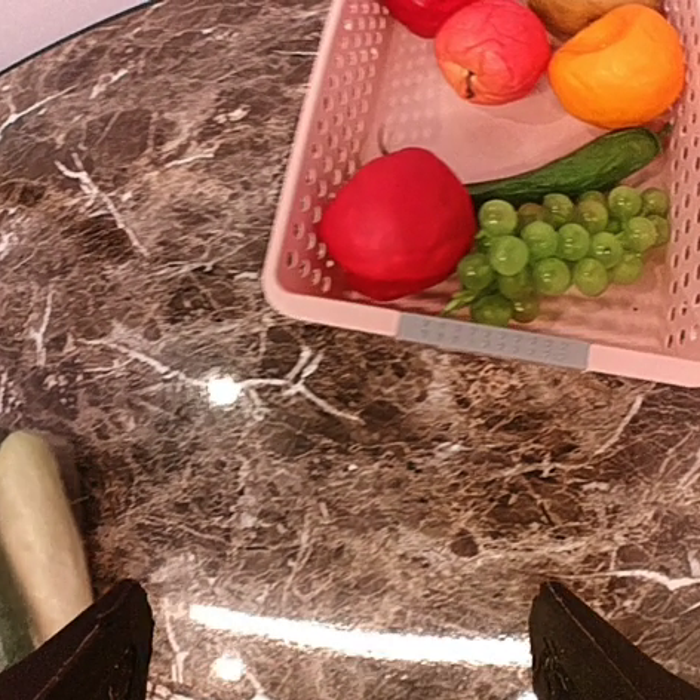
- sideways offset the pink perforated basket at (665, 329) vs gripper
(in inches)
- 7.0 inches right
- Looking at this frame, how far are the fingertips from the pale gourd at (31, 522), in inches?
- Approx. 10.3 inches
- How far must the jaws travel forward to reach the level of the pink perforated basket at (665, 329), in inches?
- Approx. 6.3 inches
